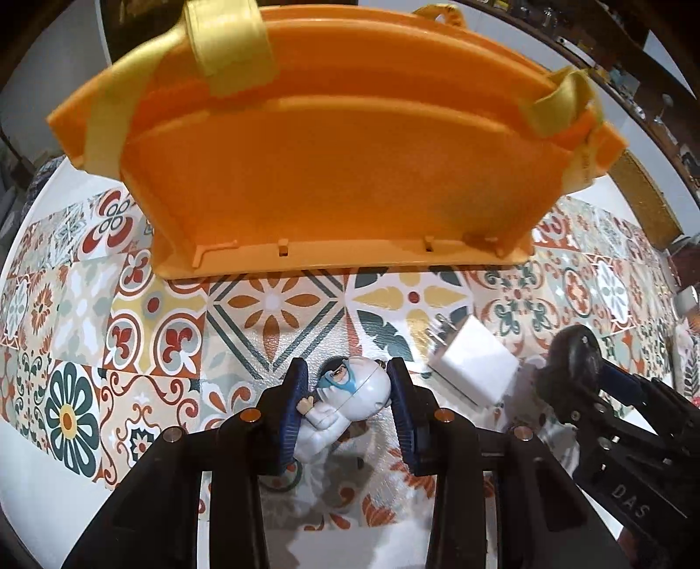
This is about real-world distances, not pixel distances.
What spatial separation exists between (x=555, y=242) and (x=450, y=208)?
17.8 centimetres

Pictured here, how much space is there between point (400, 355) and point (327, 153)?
4.64 inches

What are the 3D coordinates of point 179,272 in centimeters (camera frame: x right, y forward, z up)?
(-10.9, 15.0, 1.7)

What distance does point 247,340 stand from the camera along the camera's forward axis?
0.154 metres

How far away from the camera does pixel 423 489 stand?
12.4 cm

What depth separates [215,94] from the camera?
55 millimetres

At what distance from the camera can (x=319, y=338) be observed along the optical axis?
0.158m

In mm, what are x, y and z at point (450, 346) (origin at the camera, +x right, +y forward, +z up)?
(57, 138, -27)

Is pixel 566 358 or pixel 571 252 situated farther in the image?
pixel 571 252

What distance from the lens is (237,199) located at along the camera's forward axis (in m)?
0.120

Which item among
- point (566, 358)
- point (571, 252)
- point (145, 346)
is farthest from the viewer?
point (571, 252)

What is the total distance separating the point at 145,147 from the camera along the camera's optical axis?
68mm

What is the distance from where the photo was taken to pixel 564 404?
0.323ft

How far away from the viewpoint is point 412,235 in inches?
6.66

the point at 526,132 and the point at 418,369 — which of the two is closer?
the point at 526,132

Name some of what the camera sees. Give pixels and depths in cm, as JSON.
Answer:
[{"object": "orange plastic basket", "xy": [328, 153], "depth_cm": 9.7}, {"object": "white charger plug", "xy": [477, 366], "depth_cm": 13.5}]

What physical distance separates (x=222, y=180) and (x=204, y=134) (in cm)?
3.1

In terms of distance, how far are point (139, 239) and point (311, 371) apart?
18.6 cm
